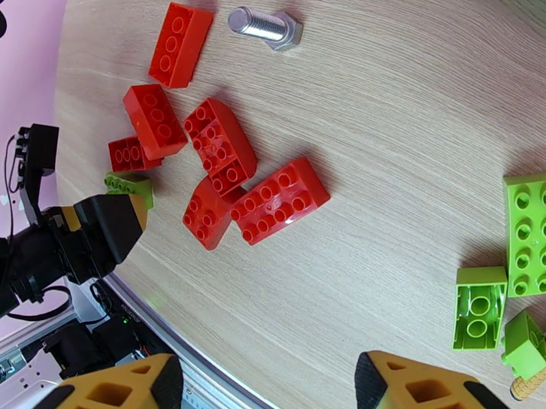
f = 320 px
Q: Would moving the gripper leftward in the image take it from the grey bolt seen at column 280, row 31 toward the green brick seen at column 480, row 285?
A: no
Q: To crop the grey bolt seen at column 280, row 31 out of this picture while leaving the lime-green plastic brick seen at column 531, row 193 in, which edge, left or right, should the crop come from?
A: left
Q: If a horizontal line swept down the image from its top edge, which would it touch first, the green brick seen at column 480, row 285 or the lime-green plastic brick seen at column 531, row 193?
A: the lime-green plastic brick
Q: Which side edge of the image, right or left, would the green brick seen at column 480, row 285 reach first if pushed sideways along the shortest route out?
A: right
